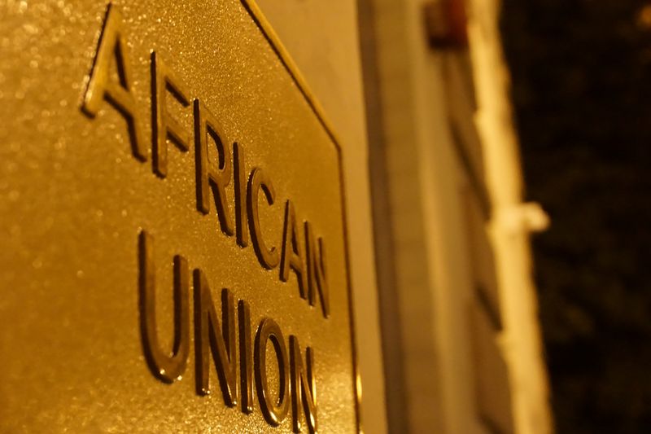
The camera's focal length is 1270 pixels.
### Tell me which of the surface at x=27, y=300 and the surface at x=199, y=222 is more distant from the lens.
surface at x=199, y=222

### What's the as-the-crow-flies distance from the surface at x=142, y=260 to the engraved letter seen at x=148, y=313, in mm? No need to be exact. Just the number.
18

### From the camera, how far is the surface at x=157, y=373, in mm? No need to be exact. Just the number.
422

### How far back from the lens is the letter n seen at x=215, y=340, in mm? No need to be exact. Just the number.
475

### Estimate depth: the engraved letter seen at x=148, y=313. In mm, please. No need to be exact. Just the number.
418

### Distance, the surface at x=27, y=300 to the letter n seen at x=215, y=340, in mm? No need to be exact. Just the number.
123

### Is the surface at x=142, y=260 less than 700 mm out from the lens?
Yes

